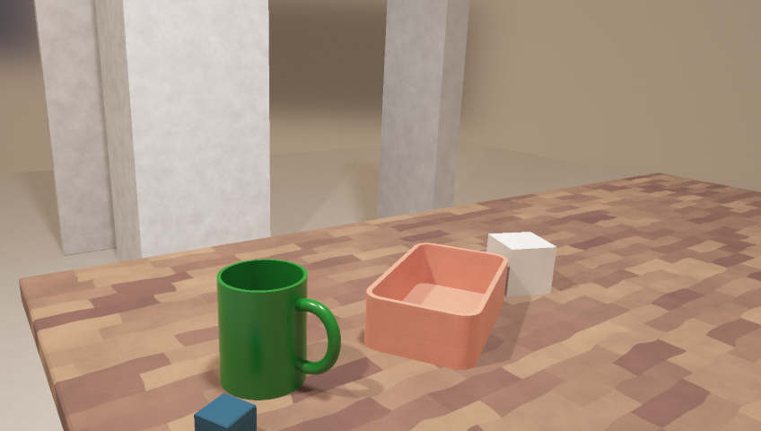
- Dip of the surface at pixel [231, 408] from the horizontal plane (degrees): 0
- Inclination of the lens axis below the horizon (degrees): 16
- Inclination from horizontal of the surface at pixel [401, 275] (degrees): 90
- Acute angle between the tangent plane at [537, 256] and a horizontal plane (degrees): 90
